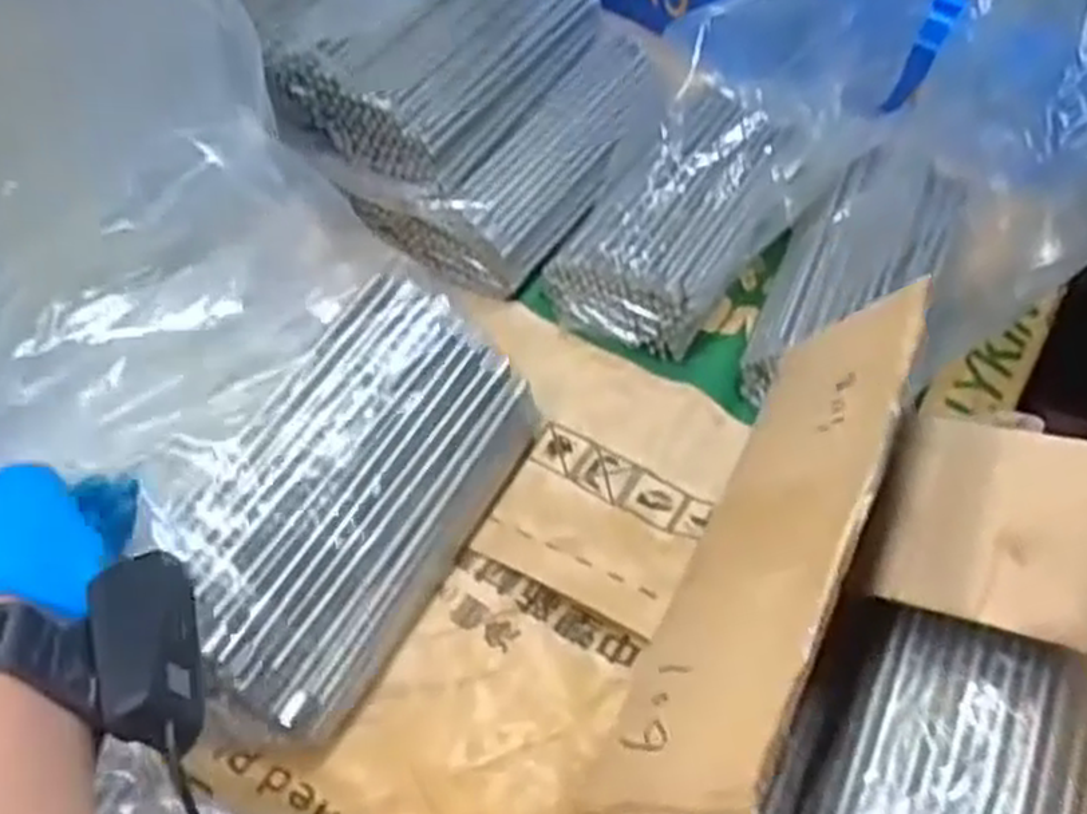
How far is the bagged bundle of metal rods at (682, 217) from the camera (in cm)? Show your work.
Opposite edges: (767, 108), (591, 335)
Physical span ≈ 20.7 cm
Apparent span = sqrt((767 - 591)^2 + (335 - 108)^2) = 287 px
Focal length ≈ 1040 px
Depth = focal length * physical span / apparent span = 1040 * 20.7 / 287 = 75.0 cm
